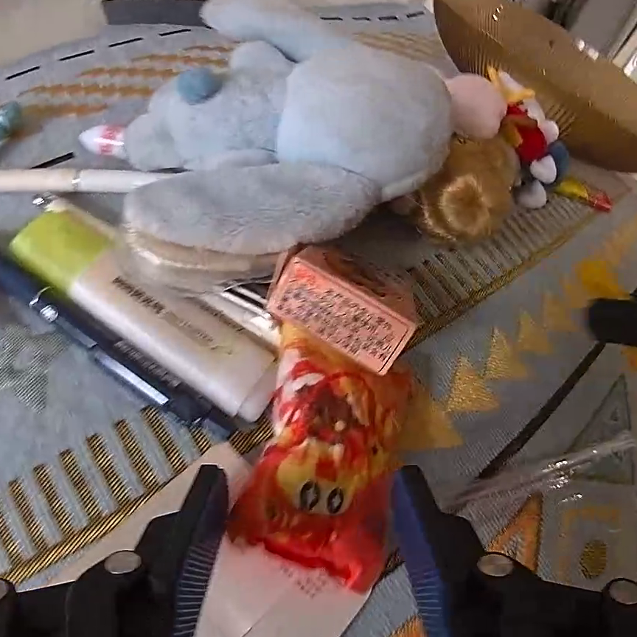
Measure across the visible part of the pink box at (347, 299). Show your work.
Actual size ≈ 4.1 cm
Opposite edges: (283, 263), (411, 335)
Apparent size = √((411 − 283)² + (335 − 263)²) = 147 px
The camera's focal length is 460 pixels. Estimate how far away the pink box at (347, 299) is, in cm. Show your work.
Distance = focal length × actual size ÷ apparent size = 460 × 4.1 ÷ 147 = 12.8 cm
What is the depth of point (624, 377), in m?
0.202
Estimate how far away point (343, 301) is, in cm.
12.3
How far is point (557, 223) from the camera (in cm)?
25.0
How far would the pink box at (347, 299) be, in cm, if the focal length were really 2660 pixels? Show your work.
Distance = focal length × actual size ÷ apparent size = 2660 × 4.1 ÷ 147 = 74.2 cm
